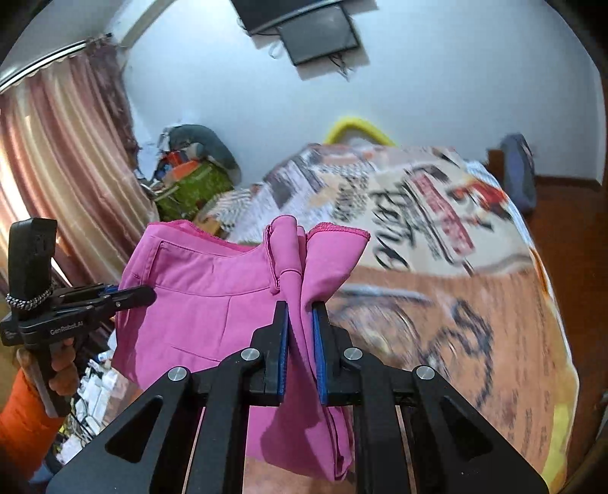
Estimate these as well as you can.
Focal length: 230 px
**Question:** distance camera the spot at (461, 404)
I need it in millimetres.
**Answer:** 45mm

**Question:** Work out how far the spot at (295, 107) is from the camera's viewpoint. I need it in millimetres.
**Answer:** 1258mm

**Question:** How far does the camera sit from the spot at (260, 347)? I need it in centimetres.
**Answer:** 8.5cm

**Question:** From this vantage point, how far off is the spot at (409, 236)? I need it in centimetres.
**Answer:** 36.3cm

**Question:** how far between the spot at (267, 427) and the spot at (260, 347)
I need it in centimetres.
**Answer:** 6.0cm

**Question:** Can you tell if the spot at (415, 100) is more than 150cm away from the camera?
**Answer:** no

